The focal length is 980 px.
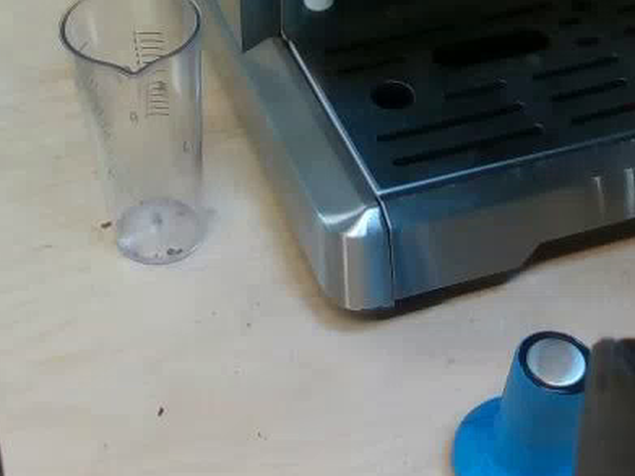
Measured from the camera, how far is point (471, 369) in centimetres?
39.8

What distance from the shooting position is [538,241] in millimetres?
409

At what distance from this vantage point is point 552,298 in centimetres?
42.4

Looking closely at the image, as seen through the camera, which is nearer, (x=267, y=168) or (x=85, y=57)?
(x=85, y=57)

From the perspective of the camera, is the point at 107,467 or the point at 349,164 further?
the point at 349,164

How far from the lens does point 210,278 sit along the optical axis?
0.428 m

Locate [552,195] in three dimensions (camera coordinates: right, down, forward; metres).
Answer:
(0.093, -0.017, 0.398)

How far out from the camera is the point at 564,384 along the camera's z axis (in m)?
0.311

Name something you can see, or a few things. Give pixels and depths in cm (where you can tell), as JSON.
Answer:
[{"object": "clear measuring glass", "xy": [137, 124]}, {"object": "espresso machine", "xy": [328, 197], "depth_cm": 38.6}, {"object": "blue tamper", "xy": [523, 441], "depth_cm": 33.4}, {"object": "pale wooden table", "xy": [215, 441], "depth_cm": 37.4}]

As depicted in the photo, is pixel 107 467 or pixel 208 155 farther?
pixel 208 155

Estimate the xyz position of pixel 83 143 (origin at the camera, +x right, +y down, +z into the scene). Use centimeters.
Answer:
(-11.7, -4.7, 48.6)

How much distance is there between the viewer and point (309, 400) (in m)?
0.387

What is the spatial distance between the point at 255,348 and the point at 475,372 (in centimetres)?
8.8

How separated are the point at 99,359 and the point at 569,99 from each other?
0.225 metres

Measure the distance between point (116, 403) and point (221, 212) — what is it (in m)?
0.110

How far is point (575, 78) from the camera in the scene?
1.426 feet

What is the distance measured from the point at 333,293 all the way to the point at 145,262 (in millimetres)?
90

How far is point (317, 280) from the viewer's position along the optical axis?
1.333 feet
